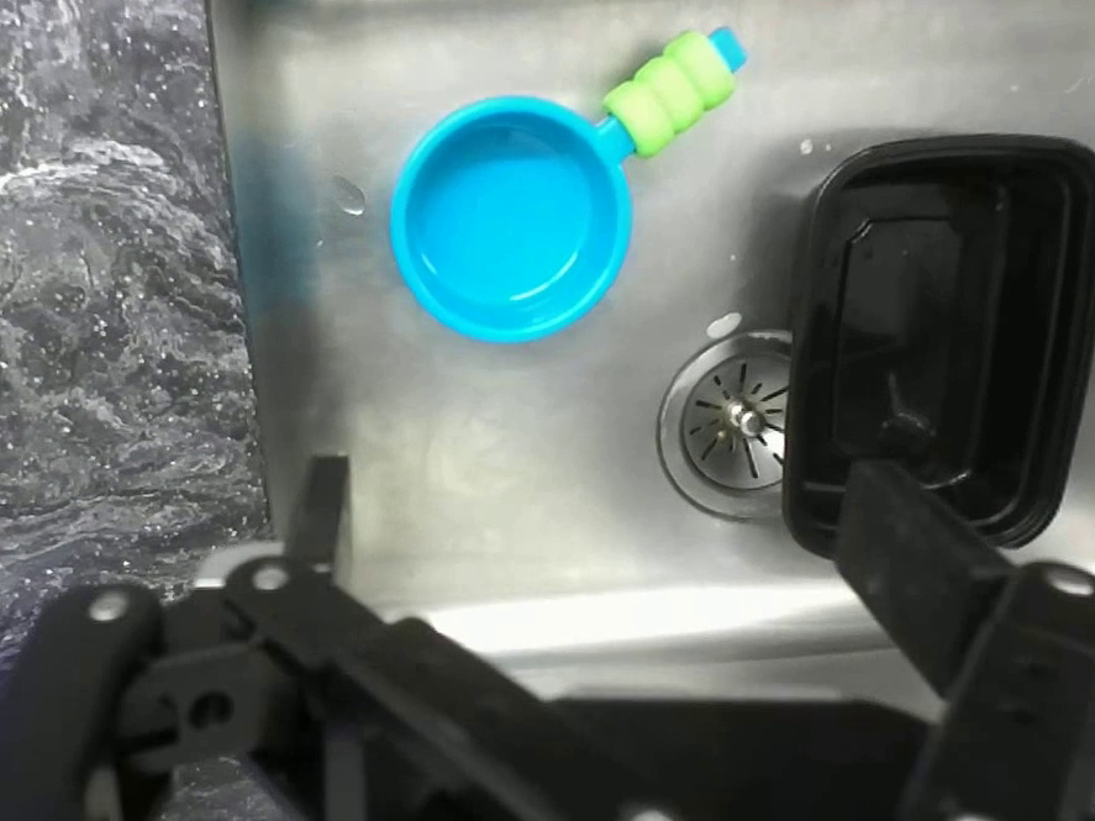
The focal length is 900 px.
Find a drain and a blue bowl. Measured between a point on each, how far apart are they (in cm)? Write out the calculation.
Drain: at (724, 409), depth ≈ 52.3 cm
Blue bowl: at (510, 199), depth ≈ 47.1 cm
Gap in the image plane ≈ 16.9 cm
Depth gap = 52.3 - 47.1 = 5.2 cm
Total distance = sqrt(gap in the image plane^2 + depth gap^2) = sqrt(16.9^2 + 5.2^2) = 17.7 cm
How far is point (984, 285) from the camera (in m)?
0.506
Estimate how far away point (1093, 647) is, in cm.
9.6
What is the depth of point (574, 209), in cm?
47.3
